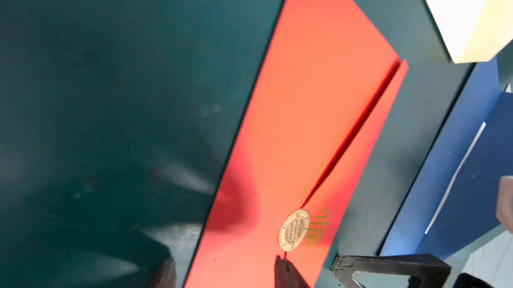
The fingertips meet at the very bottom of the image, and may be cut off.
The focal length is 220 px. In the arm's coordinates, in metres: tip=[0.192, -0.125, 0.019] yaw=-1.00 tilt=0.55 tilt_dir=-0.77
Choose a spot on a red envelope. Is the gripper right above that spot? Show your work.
Red envelope: at (333, 71)
Going straight down, the gripper lands at: (214, 253)
Offset right in the picture: about 0.069 m
Offset up in the picture: about 0.074 m
Picture right, in the arm's axes = (cos(yaw), sin(yaw)) = (cos(-1.00), sin(-1.00)) = (0.540, -0.841)
Picture up, in the arm's axes = (-sin(yaw), cos(yaw)) = (0.841, 0.540)
Move = offset right * picture right + offset up * picture up = 0.069 * (0.540, -0.841) + 0.074 * (0.841, 0.540) = (0.099, -0.018) m
Target = tip + move = (0.192, -0.125) + (0.099, -0.018) = (0.291, -0.143) m
Length of the move = sqrt(0.099^2 + (-0.018)^2) = 0.101 m
Lined up (within 0.02 m)? 0.101 >= 0.02, so no
